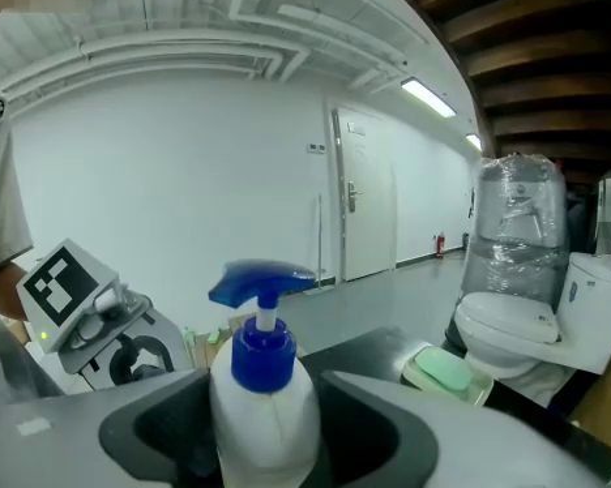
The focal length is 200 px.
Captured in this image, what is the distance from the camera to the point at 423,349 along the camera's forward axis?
287 millimetres

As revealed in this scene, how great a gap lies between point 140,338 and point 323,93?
2526 mm

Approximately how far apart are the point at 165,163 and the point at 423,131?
137.06 inches

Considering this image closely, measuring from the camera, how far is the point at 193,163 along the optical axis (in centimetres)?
142.6

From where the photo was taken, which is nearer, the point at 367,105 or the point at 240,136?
the point at 240,136

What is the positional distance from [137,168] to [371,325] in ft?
7.544

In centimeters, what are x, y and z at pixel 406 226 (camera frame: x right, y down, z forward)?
(140.5, -26.5, 270.9)

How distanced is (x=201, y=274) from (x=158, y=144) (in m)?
1.159

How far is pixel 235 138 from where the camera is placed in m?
1.575

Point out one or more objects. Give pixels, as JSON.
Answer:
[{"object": "soap dispenser", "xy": [264, 426]}, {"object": "toilet", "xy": [507, 316]}]

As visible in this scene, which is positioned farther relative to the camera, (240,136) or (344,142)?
(344,142)

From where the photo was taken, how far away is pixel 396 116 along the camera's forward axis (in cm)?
248.5

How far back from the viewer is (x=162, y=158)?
129.7 cm

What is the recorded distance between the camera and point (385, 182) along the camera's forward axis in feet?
7.975

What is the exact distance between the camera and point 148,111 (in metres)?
1.191

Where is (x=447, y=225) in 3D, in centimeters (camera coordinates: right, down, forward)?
(252.2, -39.2, 329.6)

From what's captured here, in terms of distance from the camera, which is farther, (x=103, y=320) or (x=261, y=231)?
(x=261, y=231)

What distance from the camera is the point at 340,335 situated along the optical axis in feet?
4.711
